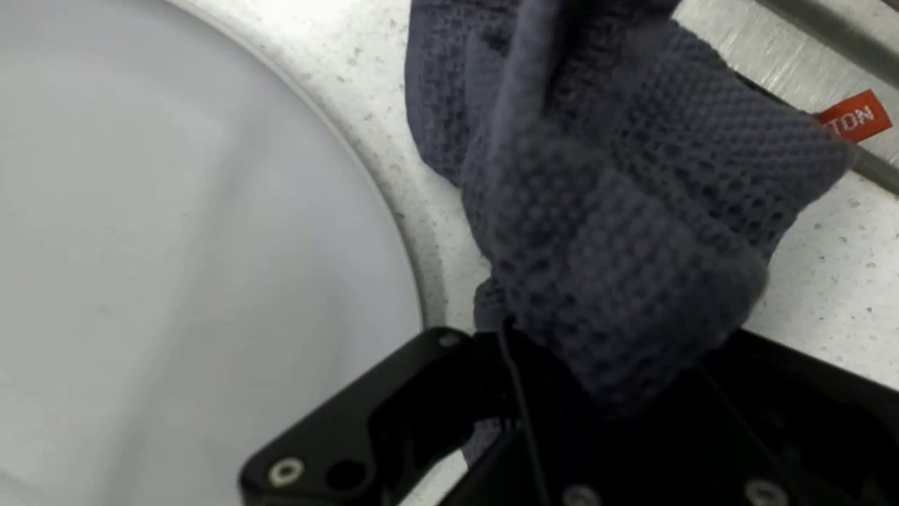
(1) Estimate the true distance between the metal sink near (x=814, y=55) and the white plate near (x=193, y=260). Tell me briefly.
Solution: 23 cm
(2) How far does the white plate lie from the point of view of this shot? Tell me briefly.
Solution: The camera is 20 cm from the white plate.
